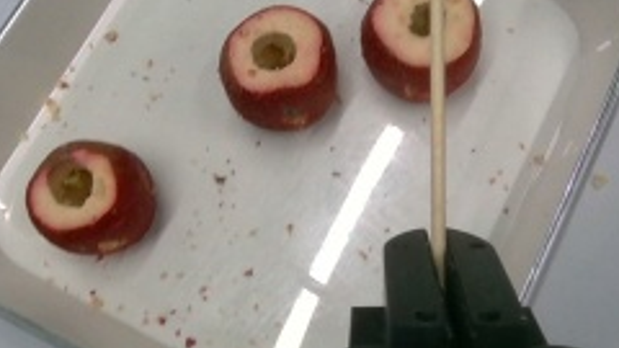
The fruit @ [279, 70] has a width of 2.8 cm.
The estimated depth of the fruit @ [279, 70] from the camera is 13.5 cm.
In camera coordinates, the shallow white rectangular tray has a depth of 14.3 cm.
